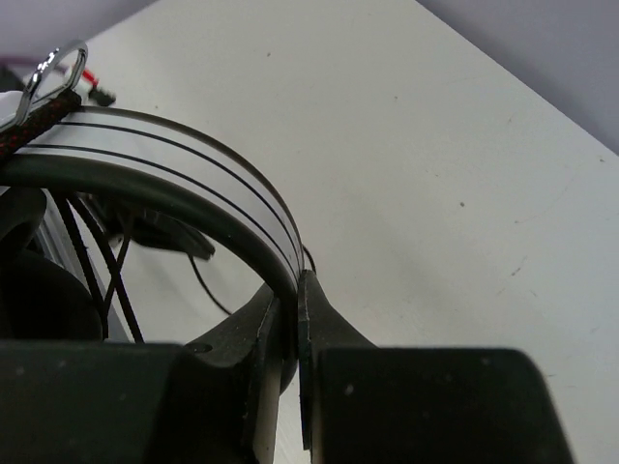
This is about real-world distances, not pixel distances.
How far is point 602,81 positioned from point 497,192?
0.19m

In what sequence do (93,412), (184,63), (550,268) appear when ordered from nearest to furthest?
1. (93,412)
2. (550,268)
3. (184,63)

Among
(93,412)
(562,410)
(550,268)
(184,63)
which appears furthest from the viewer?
(184,63)

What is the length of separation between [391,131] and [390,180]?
8.5cm

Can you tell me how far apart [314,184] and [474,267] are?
250 millimetres

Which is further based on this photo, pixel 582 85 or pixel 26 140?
pixel 582 85

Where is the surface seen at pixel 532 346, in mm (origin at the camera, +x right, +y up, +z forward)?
(269, -132, 454)

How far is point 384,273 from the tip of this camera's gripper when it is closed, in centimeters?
37.3

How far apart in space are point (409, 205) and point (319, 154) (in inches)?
6.22

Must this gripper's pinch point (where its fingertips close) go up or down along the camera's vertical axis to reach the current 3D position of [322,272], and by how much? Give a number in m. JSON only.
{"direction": "down", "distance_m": 0.030}

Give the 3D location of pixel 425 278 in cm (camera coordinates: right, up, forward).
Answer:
(15.1, -5.4, 49.8)

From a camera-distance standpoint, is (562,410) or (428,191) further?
(428,191)

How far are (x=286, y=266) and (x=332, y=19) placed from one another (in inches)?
27.63

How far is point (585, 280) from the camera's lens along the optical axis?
1.557ft

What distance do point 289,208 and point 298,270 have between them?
432 millimetres

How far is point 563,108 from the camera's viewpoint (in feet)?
1.83

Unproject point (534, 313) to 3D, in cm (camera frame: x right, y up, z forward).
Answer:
(27.9, -9.5, 46.7)

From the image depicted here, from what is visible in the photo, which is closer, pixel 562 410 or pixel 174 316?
pixel 562 410

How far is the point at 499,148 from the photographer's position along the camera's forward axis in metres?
0.56

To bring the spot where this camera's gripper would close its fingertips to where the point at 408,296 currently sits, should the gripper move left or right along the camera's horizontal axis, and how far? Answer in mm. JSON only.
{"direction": "right", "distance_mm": 134}

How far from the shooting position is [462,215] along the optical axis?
1.718 feet

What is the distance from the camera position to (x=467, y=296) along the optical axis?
0.48 m

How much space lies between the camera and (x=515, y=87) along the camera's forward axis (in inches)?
23.20

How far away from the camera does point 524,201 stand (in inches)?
20.51

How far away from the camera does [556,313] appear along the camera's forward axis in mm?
464

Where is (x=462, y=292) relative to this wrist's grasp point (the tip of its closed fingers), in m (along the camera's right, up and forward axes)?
(0.203, -0.054, 0.336)

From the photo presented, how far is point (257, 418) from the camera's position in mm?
62
